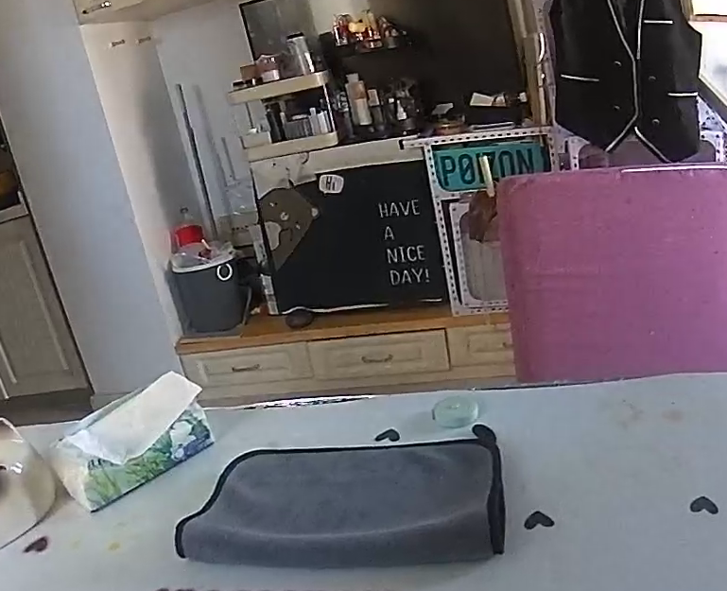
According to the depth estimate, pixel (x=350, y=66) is 2.3m from the camera.
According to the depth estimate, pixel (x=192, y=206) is 2.7m from the camera.
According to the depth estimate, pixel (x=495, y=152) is 2.1m from the camera.
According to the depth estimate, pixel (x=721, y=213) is 1.9m from the camera.
